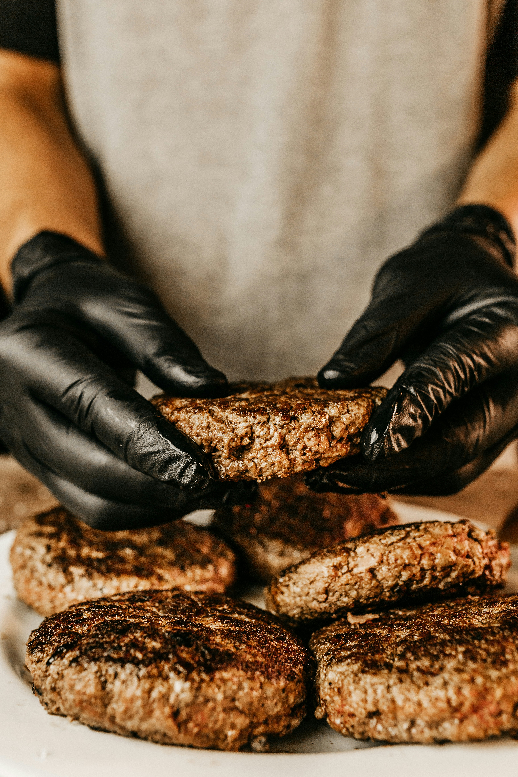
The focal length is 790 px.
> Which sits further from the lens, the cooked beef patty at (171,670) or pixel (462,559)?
Pixel (462,559)
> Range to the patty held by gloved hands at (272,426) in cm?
Approx. 28.4 cm
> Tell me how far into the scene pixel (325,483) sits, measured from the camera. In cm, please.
Approx. 30.8 cm
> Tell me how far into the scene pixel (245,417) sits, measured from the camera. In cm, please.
Approx. 28.7 cm
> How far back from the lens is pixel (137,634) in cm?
Approx. 27.0 cm
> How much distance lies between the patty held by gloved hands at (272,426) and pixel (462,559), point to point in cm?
Approx. 9.0 cm
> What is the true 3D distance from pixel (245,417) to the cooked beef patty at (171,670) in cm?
Approx. 8.9 cm
